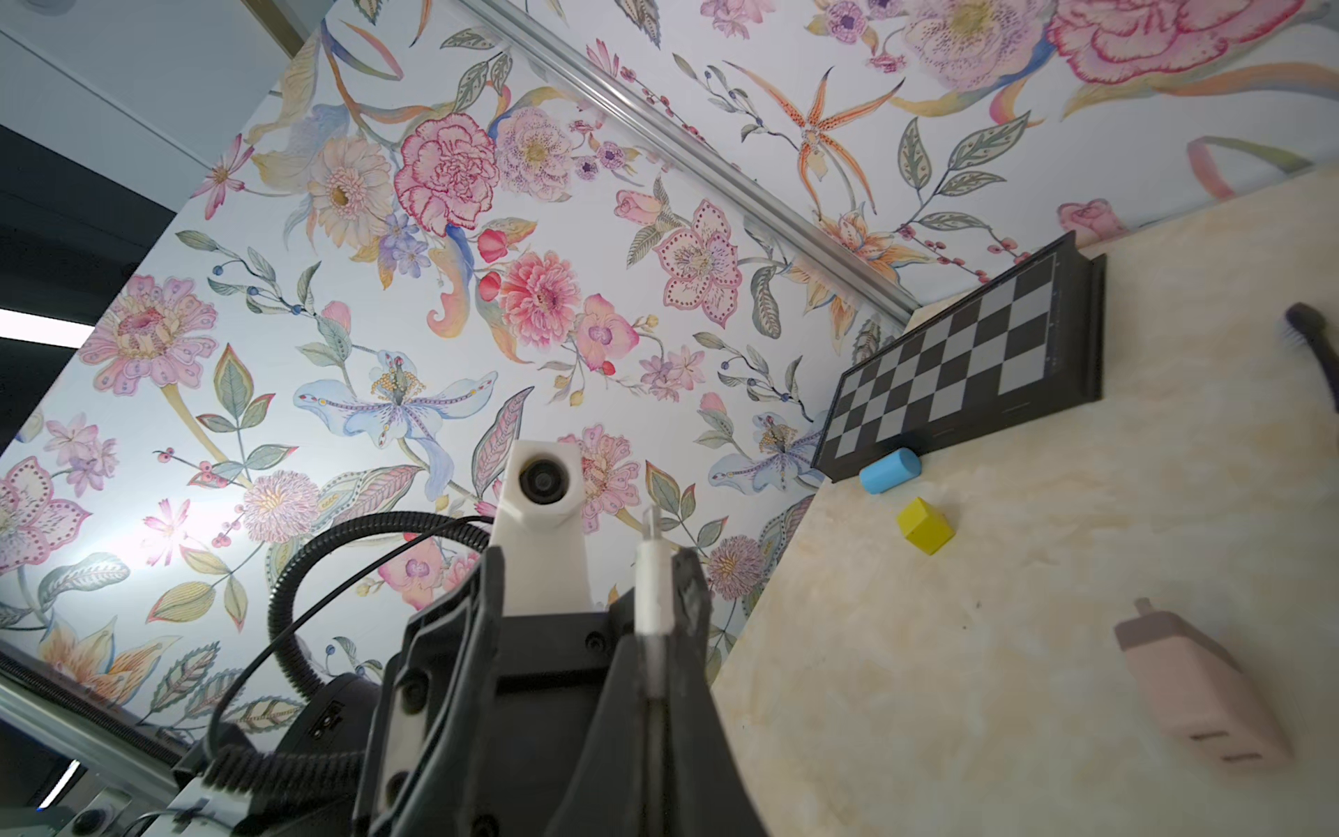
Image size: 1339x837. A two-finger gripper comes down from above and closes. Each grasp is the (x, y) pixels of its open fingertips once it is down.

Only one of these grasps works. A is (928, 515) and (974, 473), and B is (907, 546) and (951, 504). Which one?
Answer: B

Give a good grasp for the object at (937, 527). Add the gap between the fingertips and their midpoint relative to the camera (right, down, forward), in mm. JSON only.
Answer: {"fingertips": [[910, 549], [955, 511]], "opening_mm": 52, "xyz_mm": [249, 108, 419]}

